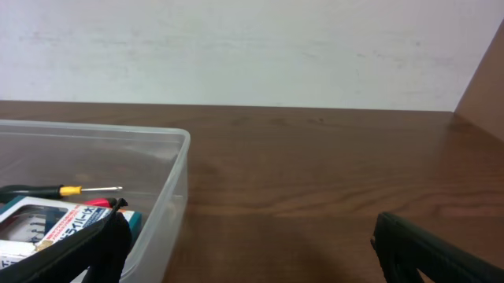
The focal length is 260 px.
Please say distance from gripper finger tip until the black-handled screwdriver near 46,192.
The fingertips are 33.2 cm from the black-handled screwdriver near 46,192.
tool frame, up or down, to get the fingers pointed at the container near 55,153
In the tool frame, the vertical direction toward the container near 55,153 is down.
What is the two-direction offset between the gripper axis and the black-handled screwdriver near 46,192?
The alignment correction needed for the black-handled screwdriver near 46,192 in the tool frame is 25.2 cm left and 11.6 cm down.
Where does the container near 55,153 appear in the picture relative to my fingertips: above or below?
In the picture, the container near 55,153 is above the fingertips.
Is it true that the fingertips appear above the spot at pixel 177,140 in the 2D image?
No.
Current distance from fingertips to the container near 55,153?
About 32.4 cm.
